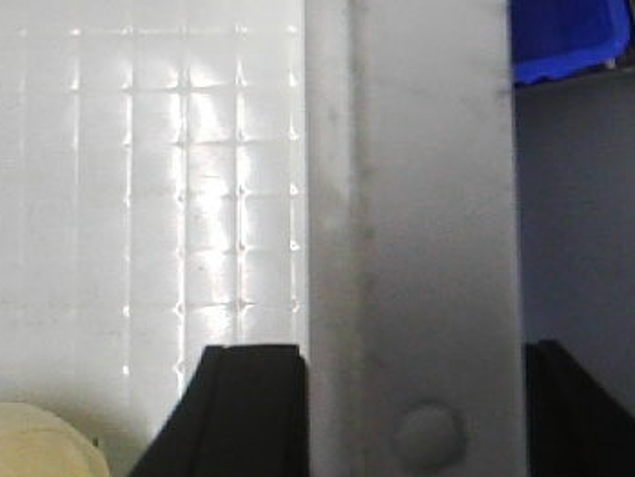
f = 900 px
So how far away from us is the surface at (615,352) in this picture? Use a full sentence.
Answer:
The surface at (615,352) lies at roughly 111.2 cm from the camera.
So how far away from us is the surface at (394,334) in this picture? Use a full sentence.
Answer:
The surface at (394,334) lies at roughly 7.7 cm from the camera.
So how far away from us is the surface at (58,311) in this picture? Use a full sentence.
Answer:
The surface at (58,311) lies at roughly 31.9 cm from the camera.
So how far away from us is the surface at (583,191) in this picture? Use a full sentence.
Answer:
The surface at (583,191) lies at roughly 112.0 cm from the camera.
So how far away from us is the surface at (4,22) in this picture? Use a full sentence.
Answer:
The surface at (4,22) lies at roughly 32.4 cm from the camera.
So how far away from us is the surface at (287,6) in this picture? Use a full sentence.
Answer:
The surface at (287,6) lies at roughly 31.6 cm from the camera.
